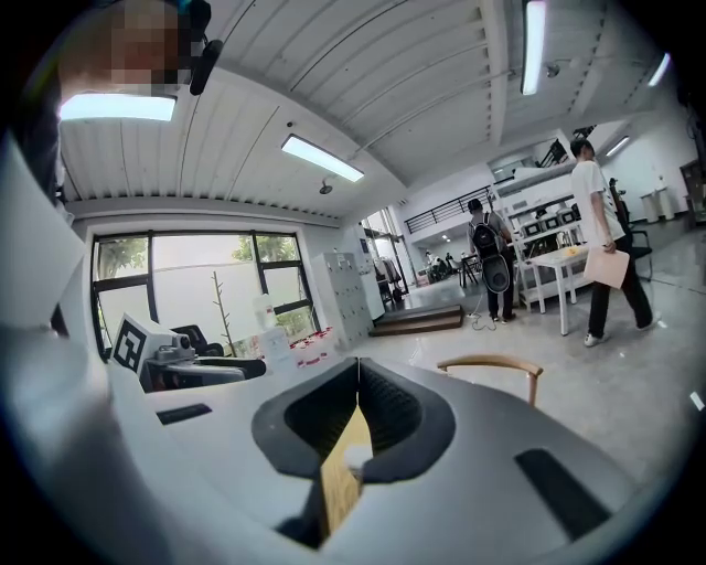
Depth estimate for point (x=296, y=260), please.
3.35 m.
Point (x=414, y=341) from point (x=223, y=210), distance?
3.63 m.
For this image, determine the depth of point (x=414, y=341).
2.47 m.
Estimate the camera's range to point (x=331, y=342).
2.55 m.
